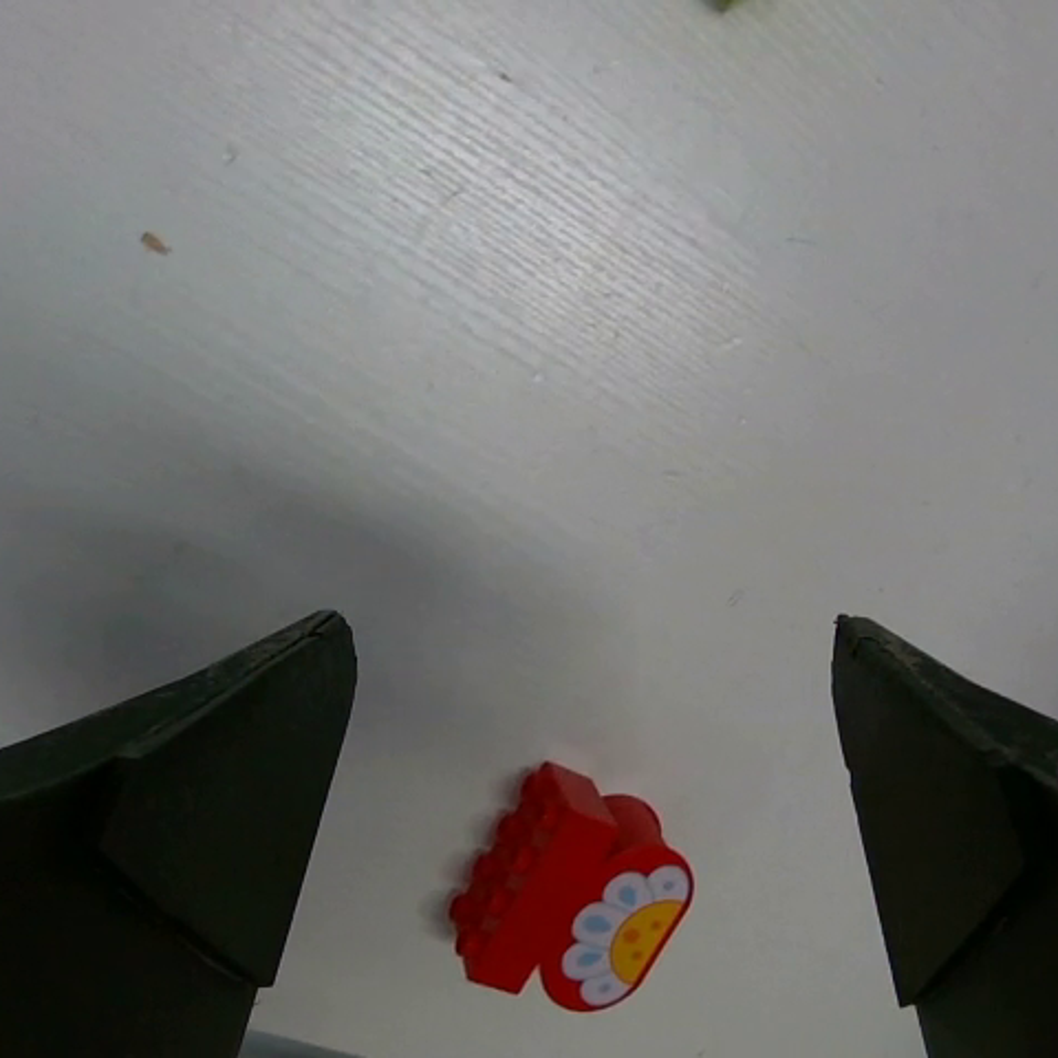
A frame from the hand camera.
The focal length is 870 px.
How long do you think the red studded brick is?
Approximately 69 mm
